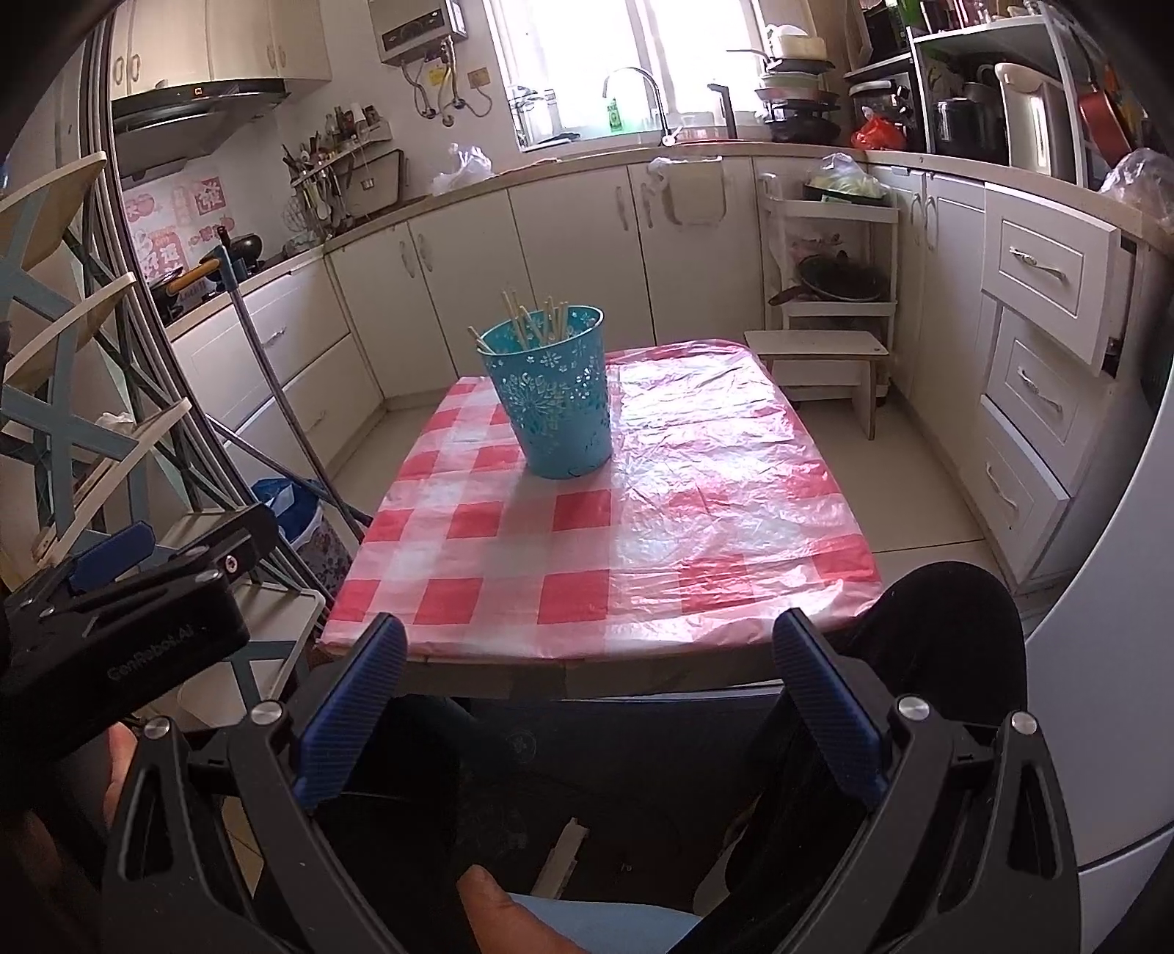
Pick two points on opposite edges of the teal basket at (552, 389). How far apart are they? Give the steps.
Actual size ≈ 10.6 cm
Opposite edges: (505, 408), (606, 383)
Size in pixels = √((606 − 505)² + (408 − 383)²) = 104 px
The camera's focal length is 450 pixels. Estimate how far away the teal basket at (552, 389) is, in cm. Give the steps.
Depth = focal length × actual size ÷ size in pixels = 450 × 10.6 ÷ 104 = 45.9 cm
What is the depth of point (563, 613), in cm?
35.4
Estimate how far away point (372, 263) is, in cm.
134.0
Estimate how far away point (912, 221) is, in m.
0.781
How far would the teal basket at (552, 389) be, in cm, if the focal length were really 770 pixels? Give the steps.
Depth = focal length × actual size ÷ size in pixels = 770 × 10.6 ÷ 104 = 78.5 cm
